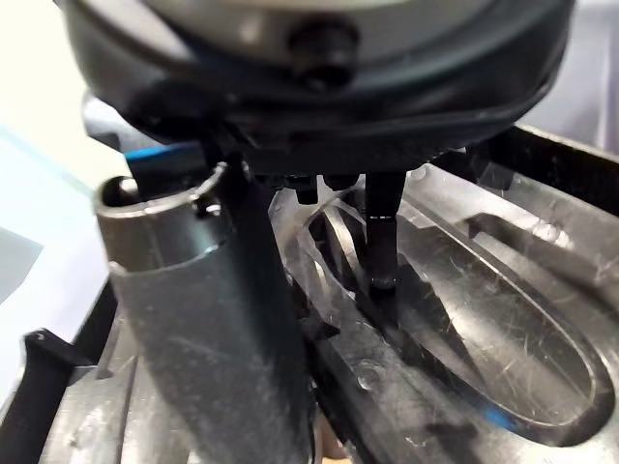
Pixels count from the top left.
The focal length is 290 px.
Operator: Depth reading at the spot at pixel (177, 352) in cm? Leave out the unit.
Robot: 5.3
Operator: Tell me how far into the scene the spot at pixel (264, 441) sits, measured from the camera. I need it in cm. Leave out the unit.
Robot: 6.6
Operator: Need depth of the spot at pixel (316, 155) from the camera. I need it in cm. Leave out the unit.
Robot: 6.5
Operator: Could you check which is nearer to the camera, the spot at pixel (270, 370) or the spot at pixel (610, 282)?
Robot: spot at pixel (270, 370)
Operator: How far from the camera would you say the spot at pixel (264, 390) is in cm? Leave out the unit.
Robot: 6.2
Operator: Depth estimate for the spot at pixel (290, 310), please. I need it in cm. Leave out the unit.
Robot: 7.3
